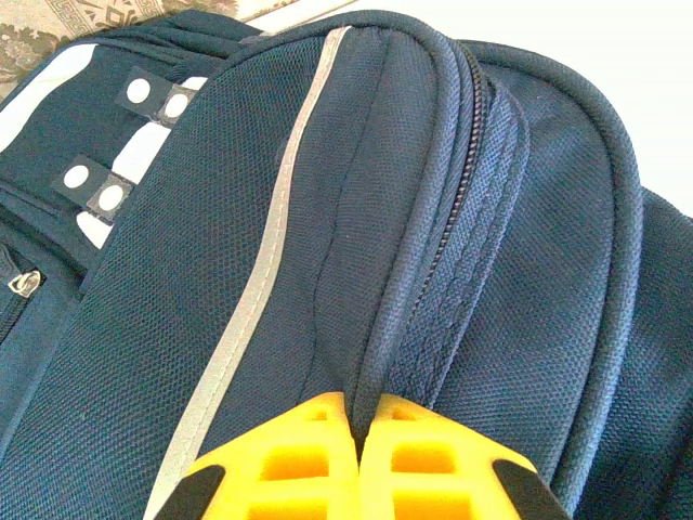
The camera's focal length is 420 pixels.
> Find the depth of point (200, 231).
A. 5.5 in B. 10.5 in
A.
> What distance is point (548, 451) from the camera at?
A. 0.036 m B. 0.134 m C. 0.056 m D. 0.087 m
D.
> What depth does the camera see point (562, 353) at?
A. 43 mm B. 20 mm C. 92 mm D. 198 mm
C.
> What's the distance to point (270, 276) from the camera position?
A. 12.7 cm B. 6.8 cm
A.
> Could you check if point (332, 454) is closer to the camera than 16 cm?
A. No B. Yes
B.
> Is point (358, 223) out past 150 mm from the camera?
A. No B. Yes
A.
